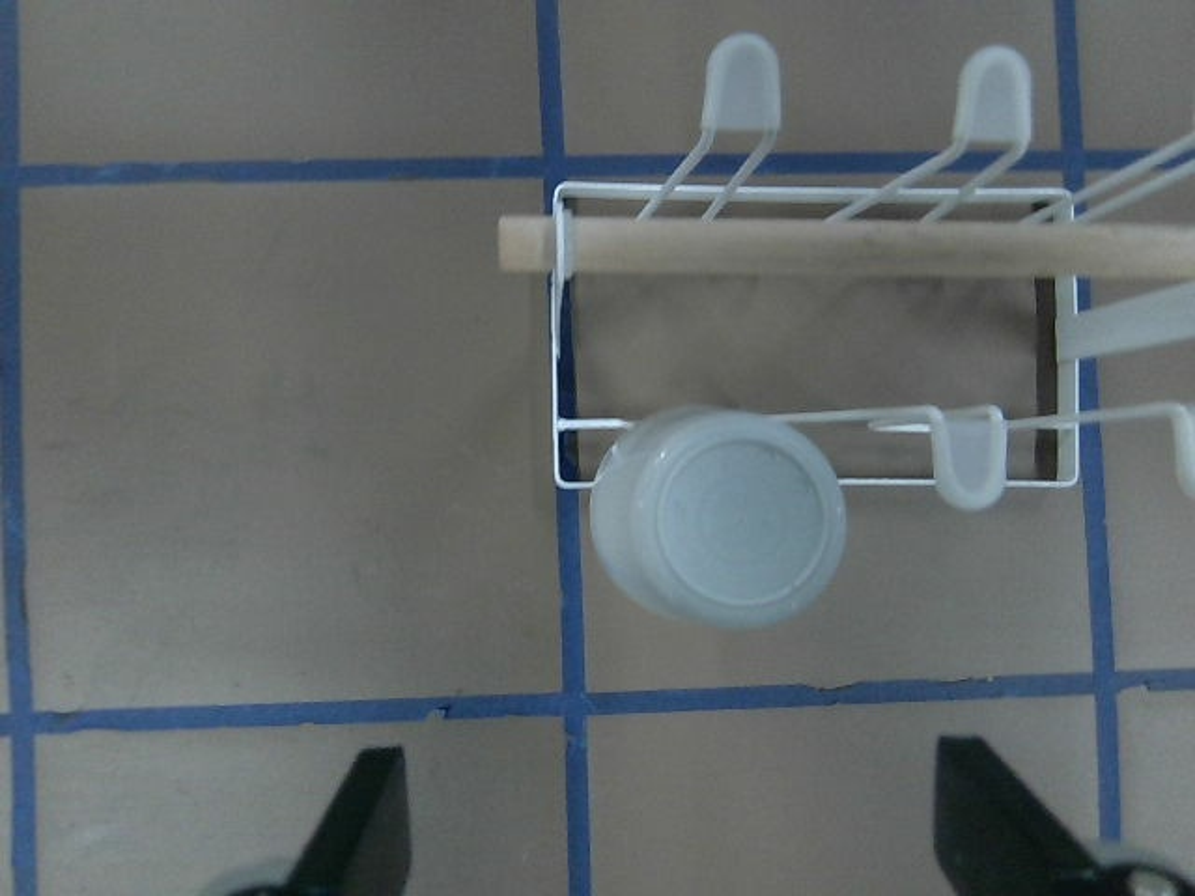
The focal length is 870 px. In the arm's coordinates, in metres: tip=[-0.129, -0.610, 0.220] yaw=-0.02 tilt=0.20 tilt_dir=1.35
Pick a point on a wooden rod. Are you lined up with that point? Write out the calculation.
Wooden rod: pixel (607, 243)
Going straight down, the gripper lands at: (611, 623)
Offset right in the picture ≈ -0.007 m
Offset up in the picture ≈ 0.110 m
Picture right, in the arm's axes = (cos(yaw), sin(yaw)) = (cos(-0.02), sin(-0.02)) = (1.000, -0.020)
Picture up, in the arm's axes = (-sin(yaw), cos(yaw)) = (0.020, 1.000)
Move = offset right × picture right + offset up × picture up = -0.007 × (1.000, -0.020) + 0.110 × (0.020, 1.000) = (-0.005, 0.110) m
New position = tip + move = (-0.129, -0.610) + (-0.005, 0.110) = (-0.134, -0.500) m
Length of the move = √((-0.005)² + 0.110²) = 0.110 m
Lined up (within 0.02 m)? 0.110 ≥ 0.02, so no
